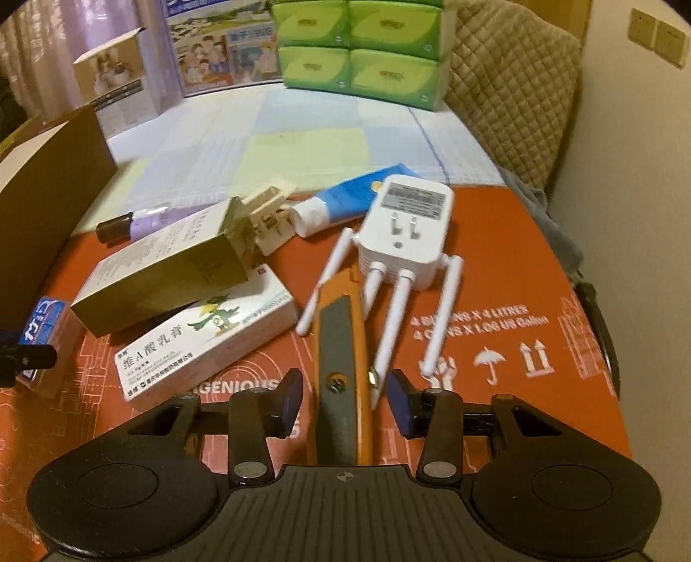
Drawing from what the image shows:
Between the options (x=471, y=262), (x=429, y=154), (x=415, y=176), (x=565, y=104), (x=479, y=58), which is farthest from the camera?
(x=565, y=104)

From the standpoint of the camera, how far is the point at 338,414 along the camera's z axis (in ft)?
0.44

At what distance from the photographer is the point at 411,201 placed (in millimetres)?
235

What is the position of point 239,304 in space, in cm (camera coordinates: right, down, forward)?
(-6.7, 0.3, 19.6)

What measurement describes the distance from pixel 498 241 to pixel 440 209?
7.1cm

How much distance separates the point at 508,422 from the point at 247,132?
1.424 feet

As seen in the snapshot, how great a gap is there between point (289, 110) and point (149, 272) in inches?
14.05

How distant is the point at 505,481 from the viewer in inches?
1.97

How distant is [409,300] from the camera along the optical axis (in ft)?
0.74

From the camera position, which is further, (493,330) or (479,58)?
(479,58)

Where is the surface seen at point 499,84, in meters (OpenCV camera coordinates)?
(0.330, -0.461, 0.524)

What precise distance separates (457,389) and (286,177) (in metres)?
0.26

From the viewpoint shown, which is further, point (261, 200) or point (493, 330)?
point (261, 200)

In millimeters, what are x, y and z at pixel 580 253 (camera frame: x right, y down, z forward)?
(509, -98, 563)

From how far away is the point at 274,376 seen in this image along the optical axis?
19.6cm

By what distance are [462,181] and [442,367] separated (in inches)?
8.14

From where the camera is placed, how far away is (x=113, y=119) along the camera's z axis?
1.350 ft

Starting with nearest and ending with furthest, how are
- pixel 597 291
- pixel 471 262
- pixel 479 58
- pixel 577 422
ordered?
pixel 577 422
pixel 471 262
pixel 479 58
pixel 597 291

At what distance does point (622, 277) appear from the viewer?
558 mm

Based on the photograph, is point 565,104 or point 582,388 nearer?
point 582,388

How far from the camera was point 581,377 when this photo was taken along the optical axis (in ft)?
0.60

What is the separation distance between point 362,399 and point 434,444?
7.4cm

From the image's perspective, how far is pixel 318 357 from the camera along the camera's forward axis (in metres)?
0.17
